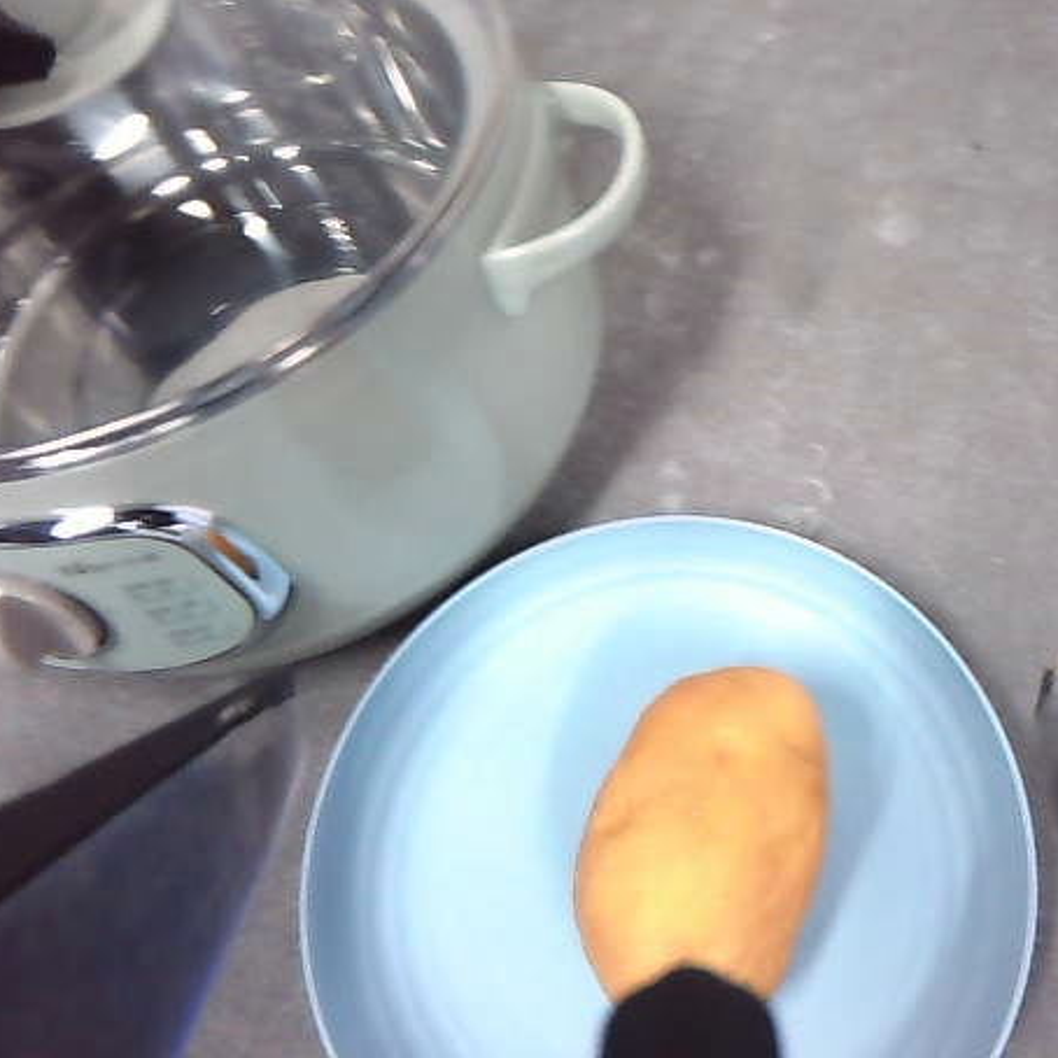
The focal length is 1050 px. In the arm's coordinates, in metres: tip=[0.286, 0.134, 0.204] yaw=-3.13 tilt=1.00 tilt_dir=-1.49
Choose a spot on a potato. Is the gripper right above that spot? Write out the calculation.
Potato: at (707, 826)
Spot straight below the gripper: (728, 952)
Offset right in the image ≈ -0.004 m
Offset up in the image ≈ 0.027 m
Image right, in the arm's axes = (cos(yaw), sin(yaw)) = (cos(-3.13), sin(-3.13)) = (-1.000, -0.012)
Image up, in the arm's axes = (-sin(yaw), cos(yaw)) = (0.012, -1.000)
Move = offset right × image right + offset up × image up = -0.004 × (-1.000, -0.012) + 0.027 × (0.012, -1.000) = (0.004, -0.027) m
New position = tip + move = (0.286, 0.134) + (0.004, -0.027) = (0.290, 0.107) m
Distance to move = √(0.004² + (-0.027)²) = 0.027 m
Lined up (within 0.02 m)? 0.027 ≥ 0.02, so no
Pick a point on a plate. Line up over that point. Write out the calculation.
Plate: at (467, 779)
Spot straight below the gripper: (728, 952)
Offset right in the image ≈ -0.081 m
Offset up in the image ≈ 0.061 m
Image right, in the arm's axes = (cos(yaw), sin(yaw)) = (cos(-3.13), sin(-3.13)) = (-1.000, -0.012)
Image up, in the arm's axes = (-sin(yaw), cos(yaw)) = (0.012, -1.000)
Move = offset right × image right + offset up × image up = -0.081 × (-1.000, -0.012) + 0.061 × (0.012, -1.000) = (0.082, -0.060) m
New position = tip + move = (0.286, 0.134) + (0.082, -0.060) = (0.368, 0.074) m
Distance to move = √(0.082² + (-0.060)²) = 0.102 m
Lined up before the move (within 0.02 m)? 0.102 ≥ 0.02, so no
